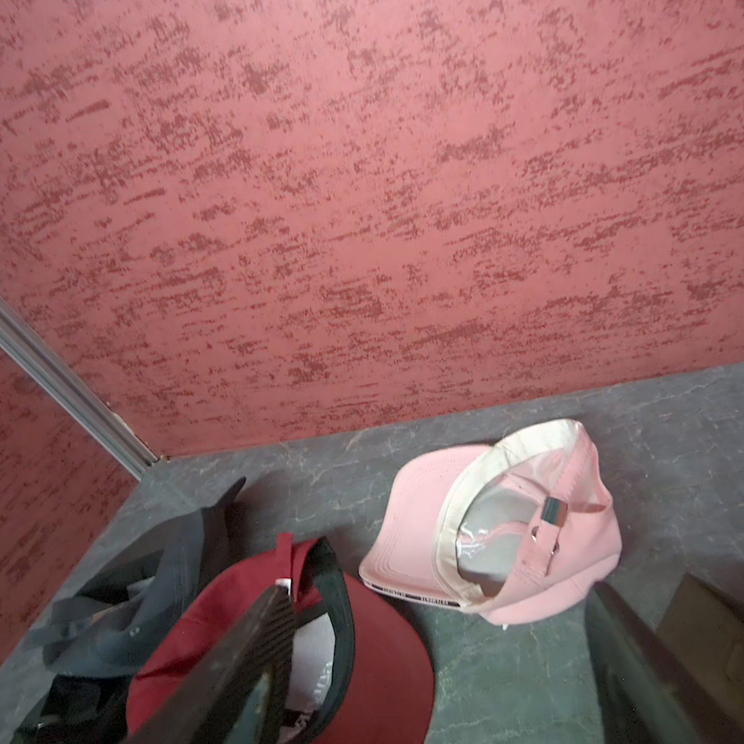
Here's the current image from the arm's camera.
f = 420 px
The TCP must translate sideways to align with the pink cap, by 0.06 metres right.
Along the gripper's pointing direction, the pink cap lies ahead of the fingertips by 0.26 metres.
